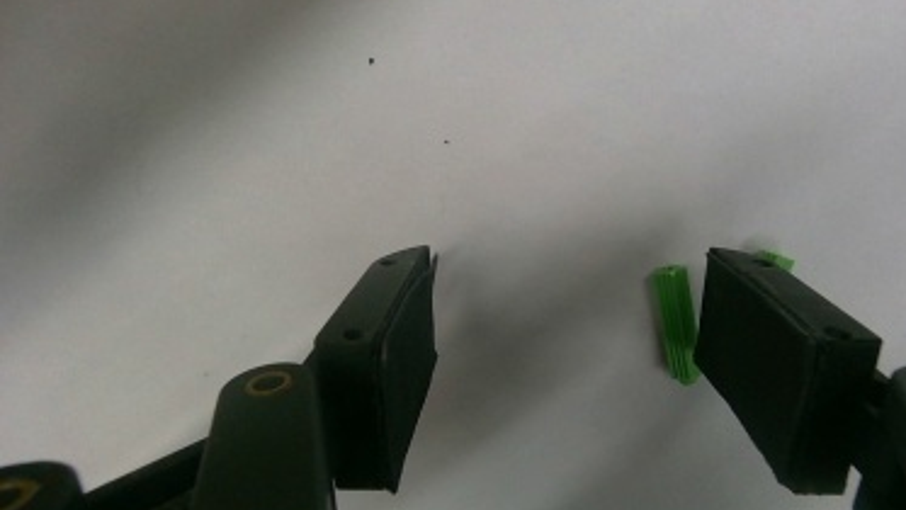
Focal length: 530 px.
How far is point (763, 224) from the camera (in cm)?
11.1
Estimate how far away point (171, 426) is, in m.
0.13
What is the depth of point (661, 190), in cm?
11.1
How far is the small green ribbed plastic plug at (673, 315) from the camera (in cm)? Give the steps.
Actual span: about 2.6 cm
Edges: (666, 265), (683, 381)
Apparent span = sqrt((683 - 666)^2 + (381 - 265)^2) = 117 px
Distance from the camera = focal length * actual span / apparent span = 530 * 2.6 / 117 = 11.8 cm
